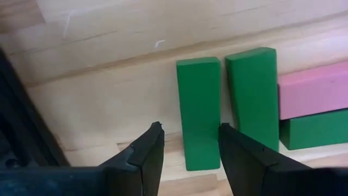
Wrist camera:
Prompt: What's the distance between the gripper's fingertips and the pink block at (314, 97) in centimetres? Leave out the unit.
Response: 7.2

